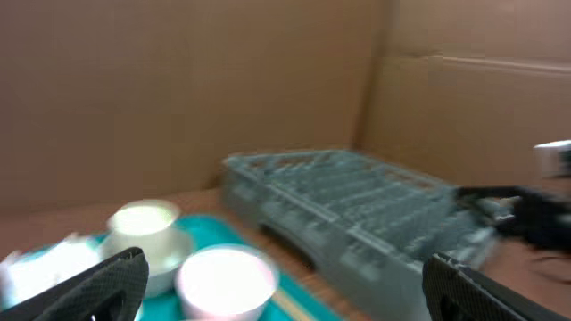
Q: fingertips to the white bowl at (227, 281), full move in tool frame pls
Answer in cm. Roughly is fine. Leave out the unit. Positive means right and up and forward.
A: [-8, -25, 21]
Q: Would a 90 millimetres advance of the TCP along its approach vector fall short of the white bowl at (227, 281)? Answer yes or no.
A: yes
